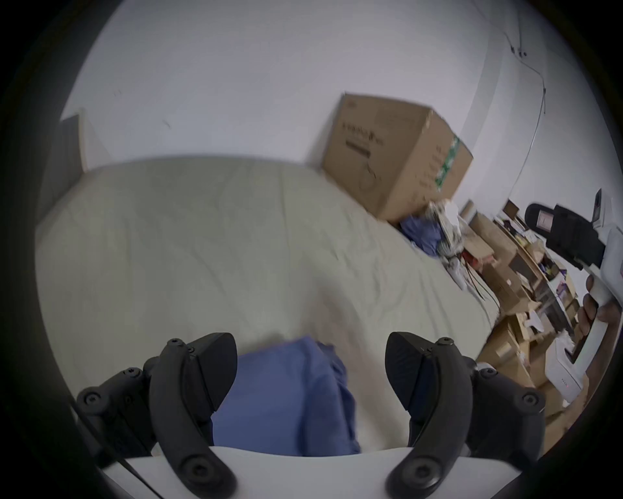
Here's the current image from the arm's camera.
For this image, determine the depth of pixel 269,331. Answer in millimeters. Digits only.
262
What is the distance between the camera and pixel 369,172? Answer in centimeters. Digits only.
74.6
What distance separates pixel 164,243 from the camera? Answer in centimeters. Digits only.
31.2
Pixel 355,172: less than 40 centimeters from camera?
No
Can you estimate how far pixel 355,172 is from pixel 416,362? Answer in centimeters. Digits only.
88.8
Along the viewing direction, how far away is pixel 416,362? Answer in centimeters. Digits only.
6.6
